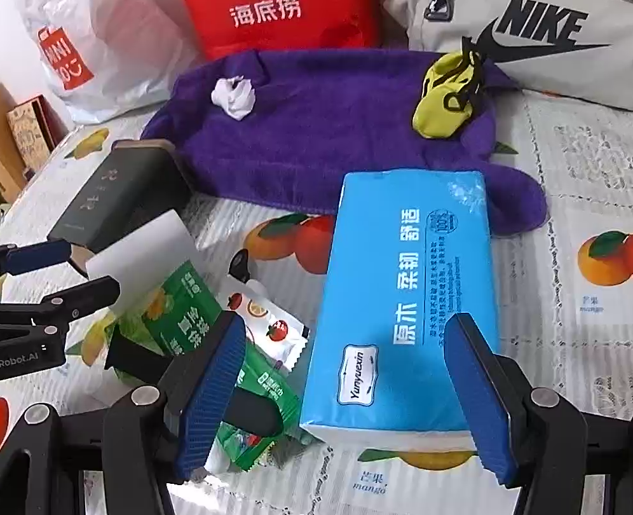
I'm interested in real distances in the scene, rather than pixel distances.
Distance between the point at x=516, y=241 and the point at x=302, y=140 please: 21.6 centimeters.
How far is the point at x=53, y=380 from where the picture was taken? 26.0 centimeters.
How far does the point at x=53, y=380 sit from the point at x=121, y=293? 12.3 centimeters.
